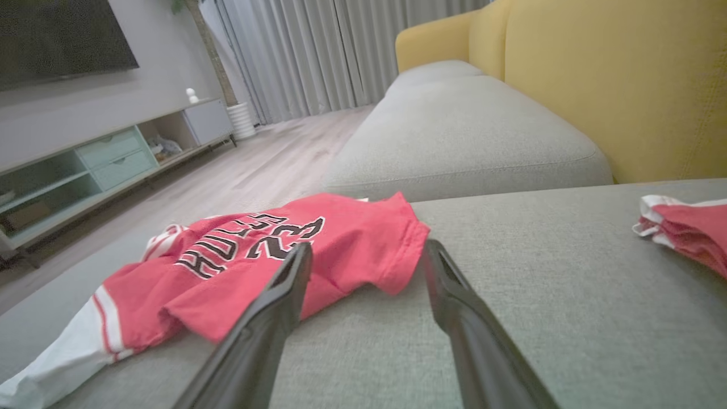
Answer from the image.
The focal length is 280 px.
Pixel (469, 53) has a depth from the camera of 2.135 m.
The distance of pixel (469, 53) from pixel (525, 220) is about 2.395 m.
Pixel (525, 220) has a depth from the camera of 0.266 m.
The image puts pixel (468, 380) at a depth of 0.064 m.
